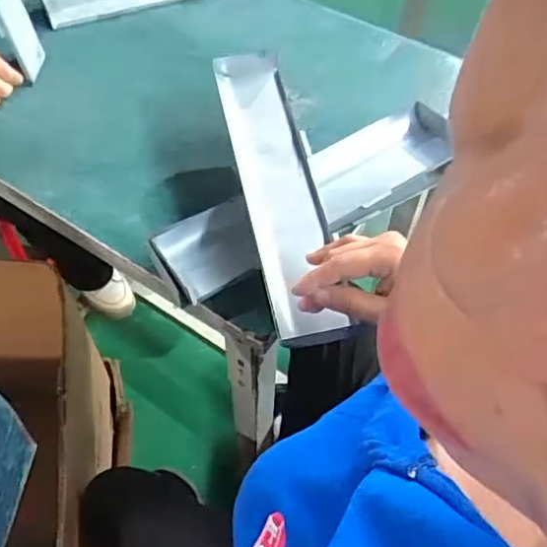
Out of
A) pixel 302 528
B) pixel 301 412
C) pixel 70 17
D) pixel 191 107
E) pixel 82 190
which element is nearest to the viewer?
pixel 302 528

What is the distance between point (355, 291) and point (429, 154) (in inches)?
10.22

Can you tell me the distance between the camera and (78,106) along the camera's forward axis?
679mm

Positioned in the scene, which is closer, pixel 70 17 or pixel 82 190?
pixel 82 190

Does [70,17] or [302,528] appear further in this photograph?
[70,17]

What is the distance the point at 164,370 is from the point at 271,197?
875mm

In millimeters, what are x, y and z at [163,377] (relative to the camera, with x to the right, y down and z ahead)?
(-256, 242, 1312)

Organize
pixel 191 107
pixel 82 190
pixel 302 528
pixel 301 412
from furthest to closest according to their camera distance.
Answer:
pixel 301 412, pixel 191 107, pixel 82 190, pixel 302 528

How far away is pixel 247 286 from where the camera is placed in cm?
51.9

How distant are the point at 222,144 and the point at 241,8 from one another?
11.11 inches

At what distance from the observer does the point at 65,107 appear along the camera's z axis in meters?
0.676

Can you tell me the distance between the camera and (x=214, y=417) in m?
1.279

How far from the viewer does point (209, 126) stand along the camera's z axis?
0.677m

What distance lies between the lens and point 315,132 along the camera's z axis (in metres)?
0.668

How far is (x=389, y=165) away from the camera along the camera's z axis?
23.91 inches

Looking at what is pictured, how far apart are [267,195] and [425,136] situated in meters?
0.199

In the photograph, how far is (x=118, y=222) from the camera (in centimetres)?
57.2

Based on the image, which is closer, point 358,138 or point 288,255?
point 288,255

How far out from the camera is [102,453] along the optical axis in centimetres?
102.7

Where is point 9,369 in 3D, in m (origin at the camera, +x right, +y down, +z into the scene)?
(-0.482, 0.174, 1.033)

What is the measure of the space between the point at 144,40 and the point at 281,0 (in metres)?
0.215

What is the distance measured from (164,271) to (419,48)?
49.2 centimetres

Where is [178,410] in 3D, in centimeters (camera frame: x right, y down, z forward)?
(-21.1, 30.6, 126.3)
